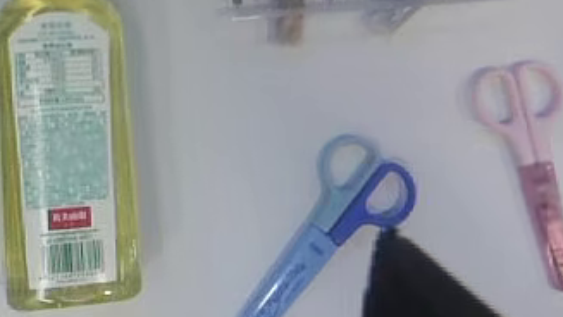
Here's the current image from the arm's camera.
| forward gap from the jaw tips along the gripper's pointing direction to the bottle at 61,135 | 227 mm |
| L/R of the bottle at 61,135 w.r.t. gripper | left |
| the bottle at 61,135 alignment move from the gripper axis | left by 47 mm / down by 82 mm |
